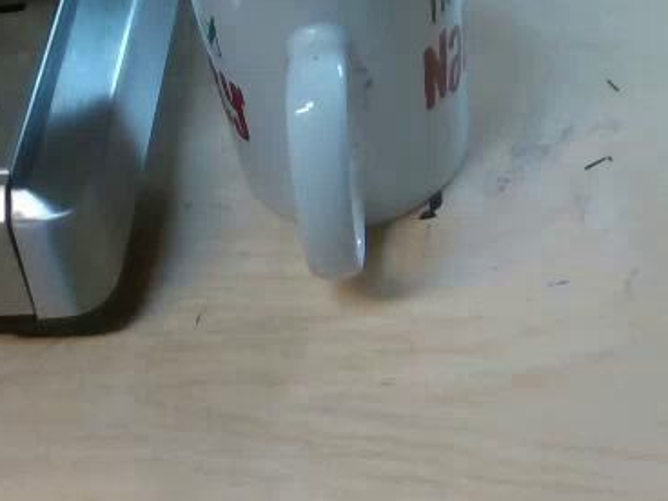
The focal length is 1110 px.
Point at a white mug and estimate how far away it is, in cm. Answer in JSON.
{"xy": [333, 37], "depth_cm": 30.1}
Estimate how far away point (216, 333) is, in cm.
35.7
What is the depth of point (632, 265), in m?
0.342
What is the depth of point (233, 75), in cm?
33.2
